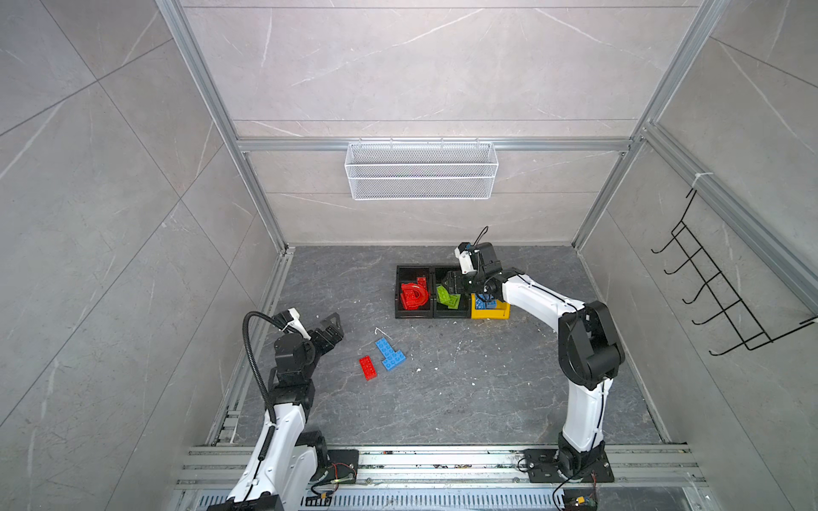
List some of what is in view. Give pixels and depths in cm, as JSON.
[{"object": "red lego brick", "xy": [368, 368], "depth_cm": 89.4}, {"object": "white wire mesh basket", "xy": [456, 173], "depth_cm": 90.3}, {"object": "aluminium base rail", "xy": [399, 471], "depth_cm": 74.8}]
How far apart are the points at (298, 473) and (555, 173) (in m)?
1.074
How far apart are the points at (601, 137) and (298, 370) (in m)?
1.052
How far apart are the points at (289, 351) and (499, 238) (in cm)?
92.3
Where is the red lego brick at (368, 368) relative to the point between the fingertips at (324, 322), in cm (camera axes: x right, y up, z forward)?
11.4, -14.2, 4.7
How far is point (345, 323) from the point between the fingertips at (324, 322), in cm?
16.8
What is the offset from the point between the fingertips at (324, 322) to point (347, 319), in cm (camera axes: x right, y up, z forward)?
2.6, -1.9, 17.3
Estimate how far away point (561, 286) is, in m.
1.111
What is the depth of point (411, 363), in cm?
92.0
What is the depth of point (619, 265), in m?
1.054
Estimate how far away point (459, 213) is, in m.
1.164
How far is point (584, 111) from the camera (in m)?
0.878
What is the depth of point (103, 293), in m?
0.561
